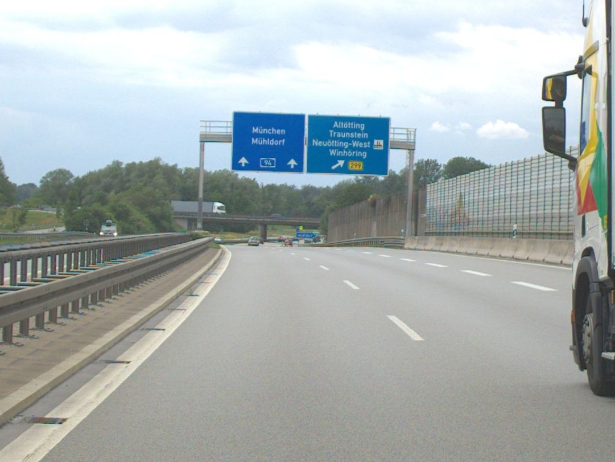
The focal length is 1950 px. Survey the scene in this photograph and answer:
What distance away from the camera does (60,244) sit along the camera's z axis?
1427 inches

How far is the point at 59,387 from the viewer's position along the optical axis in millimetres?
16958

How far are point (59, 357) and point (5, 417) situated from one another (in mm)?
5654

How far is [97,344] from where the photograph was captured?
2251cm

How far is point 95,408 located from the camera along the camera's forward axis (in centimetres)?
1598

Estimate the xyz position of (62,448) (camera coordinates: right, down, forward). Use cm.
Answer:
(-167, 146, 1325)

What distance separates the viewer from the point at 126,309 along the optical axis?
29919 mm

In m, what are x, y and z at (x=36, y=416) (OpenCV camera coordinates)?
(-2.06, 1.40, 14.83)

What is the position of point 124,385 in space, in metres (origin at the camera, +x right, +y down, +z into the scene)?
(-1.70, 1.43, 18.15)

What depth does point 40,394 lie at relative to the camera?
16.1m

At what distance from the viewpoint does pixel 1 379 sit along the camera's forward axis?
16943mm

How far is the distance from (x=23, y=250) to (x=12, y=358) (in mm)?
11849

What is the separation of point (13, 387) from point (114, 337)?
23.8ft

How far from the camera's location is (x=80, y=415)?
15311mm

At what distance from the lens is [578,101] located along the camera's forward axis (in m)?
16.2

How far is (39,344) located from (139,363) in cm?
134
